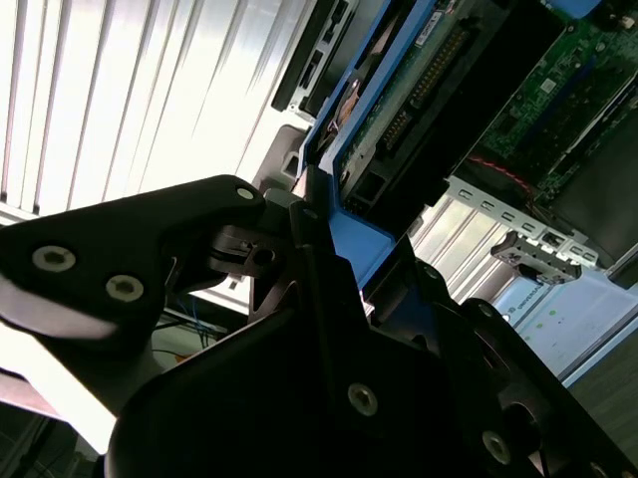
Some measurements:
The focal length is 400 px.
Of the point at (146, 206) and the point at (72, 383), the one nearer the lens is the point at (72, 383).
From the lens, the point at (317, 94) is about 10.9 in away.
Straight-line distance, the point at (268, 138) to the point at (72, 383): 16.7 in.
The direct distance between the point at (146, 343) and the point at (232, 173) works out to 17.1 in.
